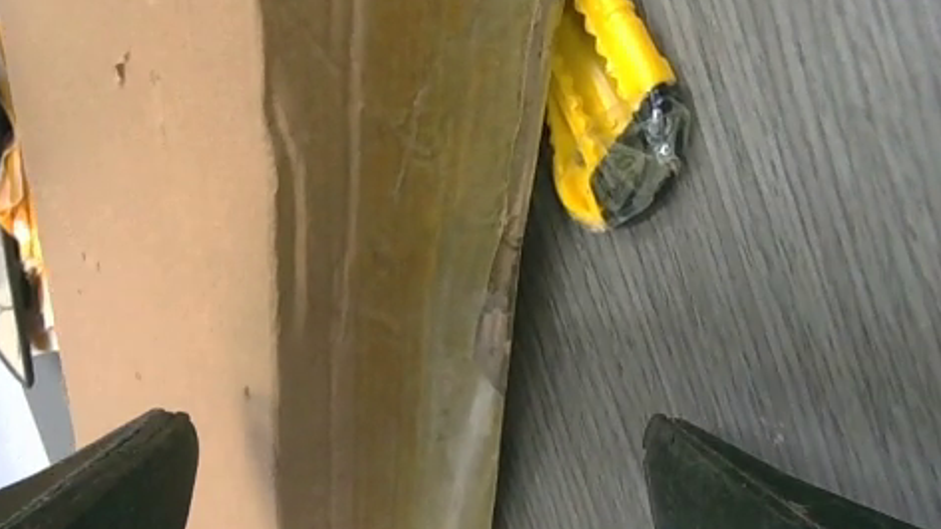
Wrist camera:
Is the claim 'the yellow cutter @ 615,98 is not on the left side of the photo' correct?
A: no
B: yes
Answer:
B: yes
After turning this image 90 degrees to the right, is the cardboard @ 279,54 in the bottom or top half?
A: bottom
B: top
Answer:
B: top
